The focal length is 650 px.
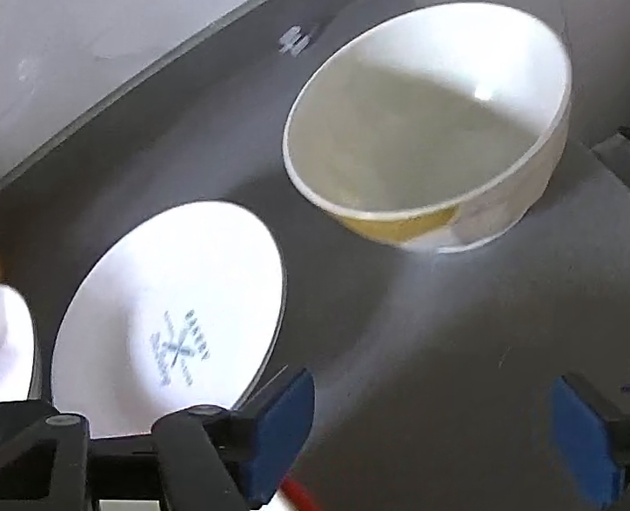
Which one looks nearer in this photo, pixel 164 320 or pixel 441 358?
pixel 441 358

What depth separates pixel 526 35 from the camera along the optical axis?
0.308m

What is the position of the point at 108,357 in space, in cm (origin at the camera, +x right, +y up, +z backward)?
(-13.4, -6.5, -39.9)

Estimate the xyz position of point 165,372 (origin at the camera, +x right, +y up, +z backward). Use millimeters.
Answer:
(-91, -69, -378)

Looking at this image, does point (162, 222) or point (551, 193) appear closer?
point (551, 193)

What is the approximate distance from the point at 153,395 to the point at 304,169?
0.163 meters

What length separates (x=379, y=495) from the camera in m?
0.284

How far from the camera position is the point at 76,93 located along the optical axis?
1.677ft

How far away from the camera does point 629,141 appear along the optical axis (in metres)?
0.596

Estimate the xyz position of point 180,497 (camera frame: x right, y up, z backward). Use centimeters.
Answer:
(-1.7, -2.9, -7.4)

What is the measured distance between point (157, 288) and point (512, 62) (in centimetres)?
26.0

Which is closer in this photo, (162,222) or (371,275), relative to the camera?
(371,275)

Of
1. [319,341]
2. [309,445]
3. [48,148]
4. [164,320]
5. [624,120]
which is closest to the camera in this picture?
[309,445]

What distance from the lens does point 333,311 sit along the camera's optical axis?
0.355 meters

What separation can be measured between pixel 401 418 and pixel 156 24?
0.371 m

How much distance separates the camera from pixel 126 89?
0.514 metres

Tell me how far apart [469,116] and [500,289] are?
0.393 ft

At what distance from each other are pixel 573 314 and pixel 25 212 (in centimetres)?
46.9

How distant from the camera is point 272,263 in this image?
0.350 m

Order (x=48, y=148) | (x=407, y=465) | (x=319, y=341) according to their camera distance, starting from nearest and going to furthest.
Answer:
(x=407, y=465) → (x=319, y=341) → (x=48, y=148)

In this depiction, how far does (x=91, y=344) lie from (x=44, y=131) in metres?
0.221

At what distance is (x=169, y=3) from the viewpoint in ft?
1.601

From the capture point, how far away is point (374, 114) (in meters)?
0.372
